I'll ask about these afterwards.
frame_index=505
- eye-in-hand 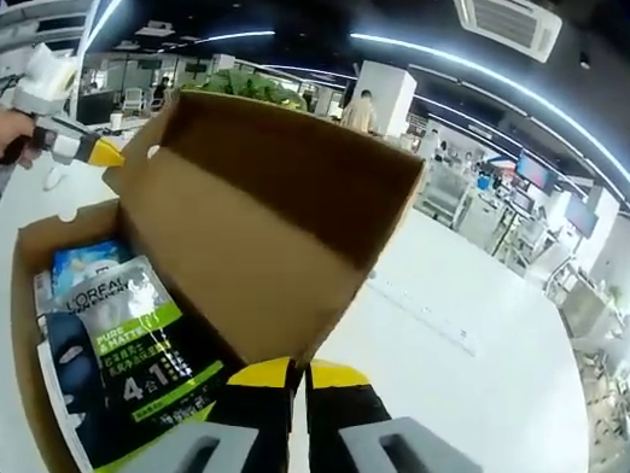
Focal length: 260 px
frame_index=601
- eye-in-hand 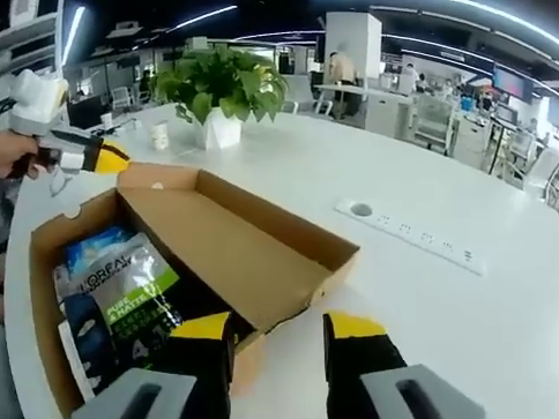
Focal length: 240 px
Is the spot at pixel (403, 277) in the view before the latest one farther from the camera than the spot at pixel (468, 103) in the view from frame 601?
nope
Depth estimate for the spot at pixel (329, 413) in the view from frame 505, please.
2.7 inches
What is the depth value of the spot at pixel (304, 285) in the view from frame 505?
6.0 inches
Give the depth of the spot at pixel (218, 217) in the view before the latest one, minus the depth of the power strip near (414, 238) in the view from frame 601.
-6.4 inches
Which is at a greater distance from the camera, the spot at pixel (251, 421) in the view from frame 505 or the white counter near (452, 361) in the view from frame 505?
the white counter near (452, 361) in the view from frame 505
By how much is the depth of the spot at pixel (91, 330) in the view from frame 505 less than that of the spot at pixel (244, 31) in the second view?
192.5 inches
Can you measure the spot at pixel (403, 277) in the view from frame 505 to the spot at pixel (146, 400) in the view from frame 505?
17.8 inches
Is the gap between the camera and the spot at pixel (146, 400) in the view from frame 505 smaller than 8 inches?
yep
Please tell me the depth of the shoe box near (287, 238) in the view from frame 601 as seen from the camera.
12.2 inches
